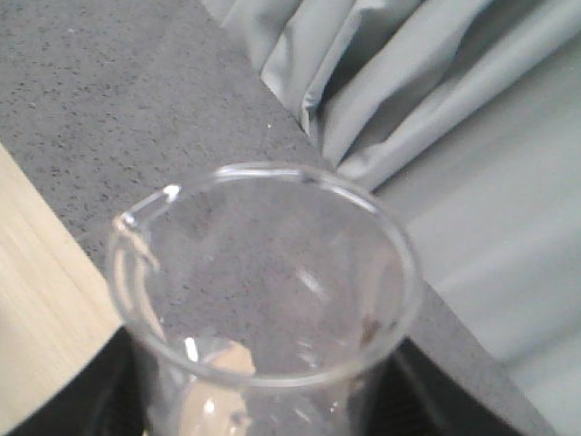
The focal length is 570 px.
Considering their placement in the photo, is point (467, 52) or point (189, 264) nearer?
point (189, 264)

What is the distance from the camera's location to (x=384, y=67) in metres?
0.507

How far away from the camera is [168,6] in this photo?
21.22 inches

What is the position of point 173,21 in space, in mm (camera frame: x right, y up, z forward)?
(-109, 183, 529)

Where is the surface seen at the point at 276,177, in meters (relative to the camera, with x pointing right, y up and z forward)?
(-0.003, 0.007, 0.104)

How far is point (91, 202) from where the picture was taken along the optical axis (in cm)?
34.5

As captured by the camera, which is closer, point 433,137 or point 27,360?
point 27,360

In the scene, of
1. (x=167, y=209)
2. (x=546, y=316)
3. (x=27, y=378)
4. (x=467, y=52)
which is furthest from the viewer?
(x=546, y=316)

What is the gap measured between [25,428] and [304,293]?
0.199 ft

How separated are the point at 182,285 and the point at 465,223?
47.7 cm

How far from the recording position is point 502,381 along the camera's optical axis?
0.551 metres

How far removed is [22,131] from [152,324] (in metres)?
0.290

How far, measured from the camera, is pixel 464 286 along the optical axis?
55.8cm

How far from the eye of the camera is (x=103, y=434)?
8.2 centimetres

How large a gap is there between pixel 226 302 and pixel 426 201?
47.3cm

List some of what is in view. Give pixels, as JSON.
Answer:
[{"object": "glass beaker", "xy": [258, 330]}]

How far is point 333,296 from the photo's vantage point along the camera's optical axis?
0.383 feet

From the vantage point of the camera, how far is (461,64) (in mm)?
499
